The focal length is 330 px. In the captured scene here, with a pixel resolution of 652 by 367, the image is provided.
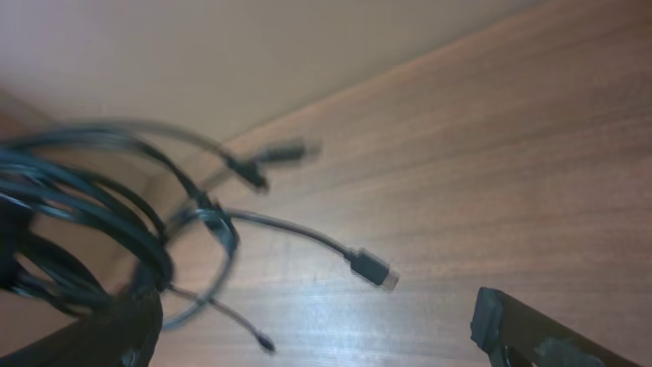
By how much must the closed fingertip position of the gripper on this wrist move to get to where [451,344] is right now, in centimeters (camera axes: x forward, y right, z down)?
(22.5, 12.6, 12.3)

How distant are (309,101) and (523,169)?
17.77 inches

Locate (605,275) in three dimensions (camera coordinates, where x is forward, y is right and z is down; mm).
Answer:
(278, 241, 79)

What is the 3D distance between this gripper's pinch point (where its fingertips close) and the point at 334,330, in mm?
339

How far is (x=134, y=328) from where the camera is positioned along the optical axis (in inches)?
3.17

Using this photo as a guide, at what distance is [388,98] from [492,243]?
0.31 meters

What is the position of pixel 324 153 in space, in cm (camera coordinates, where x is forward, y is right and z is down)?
(59.0, 0.3, -5.2)

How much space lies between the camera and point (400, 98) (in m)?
0.55

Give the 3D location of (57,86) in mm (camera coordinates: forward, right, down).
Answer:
(752, -610, -222)

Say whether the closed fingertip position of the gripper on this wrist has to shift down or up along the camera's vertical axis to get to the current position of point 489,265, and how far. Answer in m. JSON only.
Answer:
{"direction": "down", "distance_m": 0.050}

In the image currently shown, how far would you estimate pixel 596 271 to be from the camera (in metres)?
0.28

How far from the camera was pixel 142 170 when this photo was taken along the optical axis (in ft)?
3.28

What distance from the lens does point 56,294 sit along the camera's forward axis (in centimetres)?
16.5

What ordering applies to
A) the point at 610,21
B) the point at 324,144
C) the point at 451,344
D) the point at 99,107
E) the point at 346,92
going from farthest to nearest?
the point at 99,107 → the point at 346,92 → the point at 324,144 → the point at 610,21 → the point at 451,344

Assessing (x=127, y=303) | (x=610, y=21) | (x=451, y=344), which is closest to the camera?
(x=127, y=303)

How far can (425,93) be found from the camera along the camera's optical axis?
1.699ft

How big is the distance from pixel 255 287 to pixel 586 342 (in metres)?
0.50

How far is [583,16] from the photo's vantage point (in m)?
0.42

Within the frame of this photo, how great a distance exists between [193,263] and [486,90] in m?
0.60

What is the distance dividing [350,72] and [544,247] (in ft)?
1.49

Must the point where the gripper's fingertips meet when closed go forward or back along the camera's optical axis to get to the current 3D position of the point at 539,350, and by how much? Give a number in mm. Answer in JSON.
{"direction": "back", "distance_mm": 25}

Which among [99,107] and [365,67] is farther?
[99,107]

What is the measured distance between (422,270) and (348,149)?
25.0 cm

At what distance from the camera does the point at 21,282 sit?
16.0 cm

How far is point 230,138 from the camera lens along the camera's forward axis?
0.84 metres

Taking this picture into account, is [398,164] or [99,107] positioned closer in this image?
[398,164]
